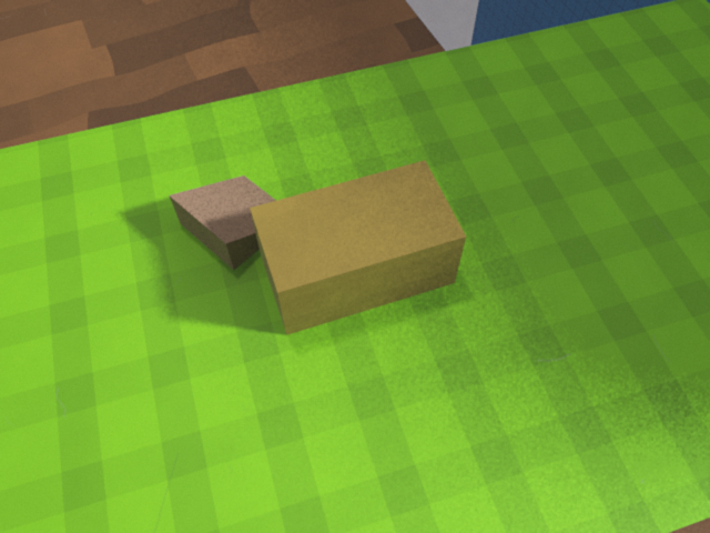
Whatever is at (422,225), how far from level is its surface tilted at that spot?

about 0 degrees

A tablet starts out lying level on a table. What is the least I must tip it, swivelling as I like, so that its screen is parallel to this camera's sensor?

about 32 degrees

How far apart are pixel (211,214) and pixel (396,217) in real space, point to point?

about 0.118 meters

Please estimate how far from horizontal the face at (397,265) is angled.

about 90 degrees

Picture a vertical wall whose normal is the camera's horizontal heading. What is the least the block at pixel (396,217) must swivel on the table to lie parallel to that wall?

about 19 degrees

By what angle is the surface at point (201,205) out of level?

about 28 degrees

